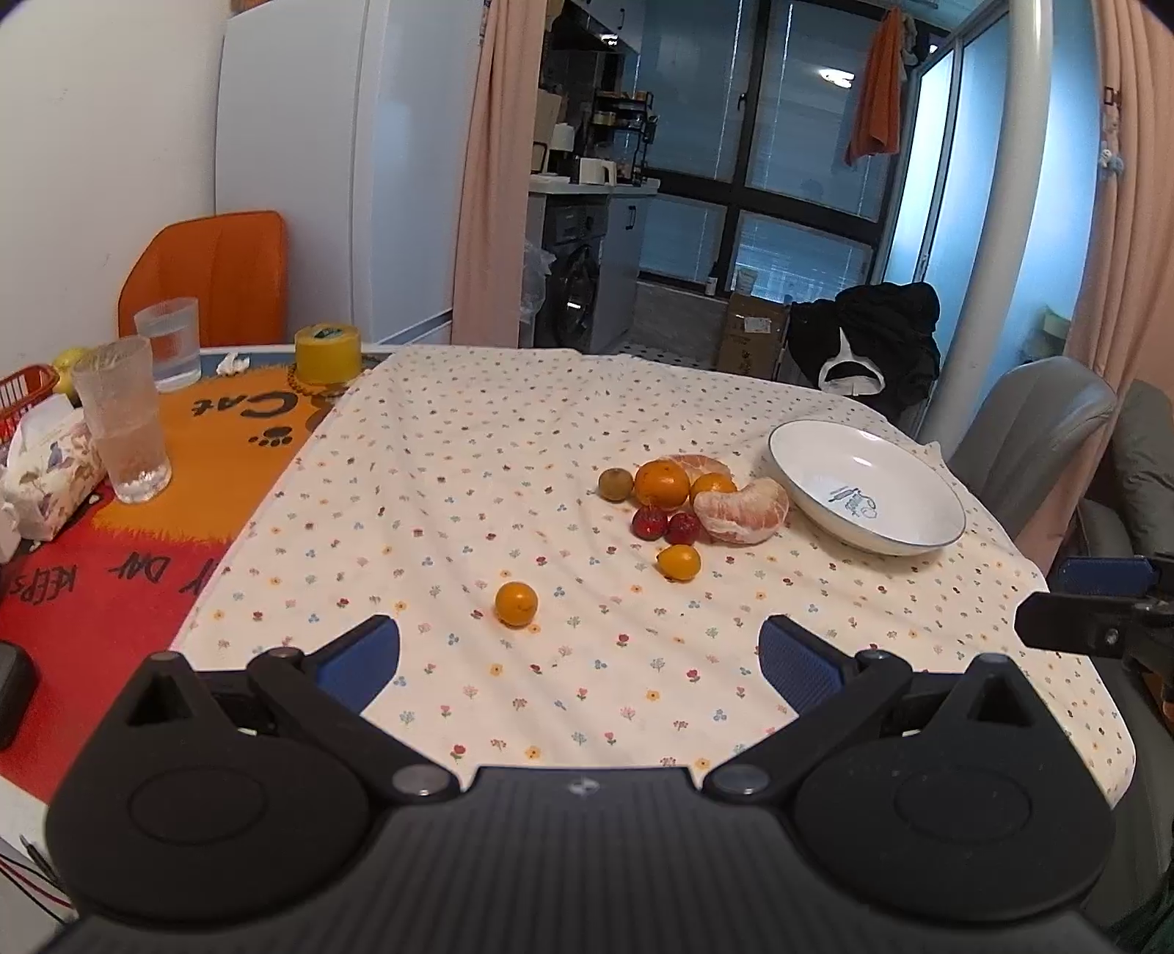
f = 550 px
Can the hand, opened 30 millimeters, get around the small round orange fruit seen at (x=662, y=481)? No.
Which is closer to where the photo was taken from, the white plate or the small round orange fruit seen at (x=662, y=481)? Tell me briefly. The small round orange fruit is nearer.
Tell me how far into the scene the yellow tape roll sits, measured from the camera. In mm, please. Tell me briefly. The camera is 542 millimeters from the yellow tape roll.
